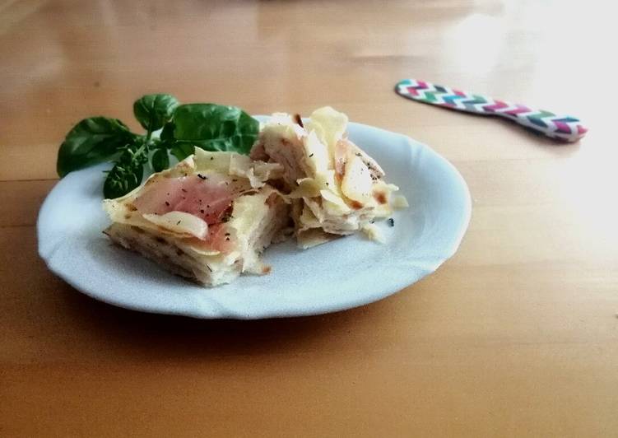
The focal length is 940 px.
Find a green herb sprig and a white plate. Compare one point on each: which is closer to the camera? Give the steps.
Green herb sprig: pixel (150, 146), depth ≈ 49.7 cm
White plate: pixel (290, 265), depth ≈ 44.4 cm
Comparison: 44.4 < 49.7
Answer: white plate
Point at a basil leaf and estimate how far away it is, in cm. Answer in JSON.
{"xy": [212, 129], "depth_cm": 49.4}
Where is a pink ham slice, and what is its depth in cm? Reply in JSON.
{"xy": [192, 196], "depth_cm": 44.2}
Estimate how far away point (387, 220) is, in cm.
47.2
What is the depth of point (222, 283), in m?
0.426
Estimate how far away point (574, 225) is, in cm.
47.5
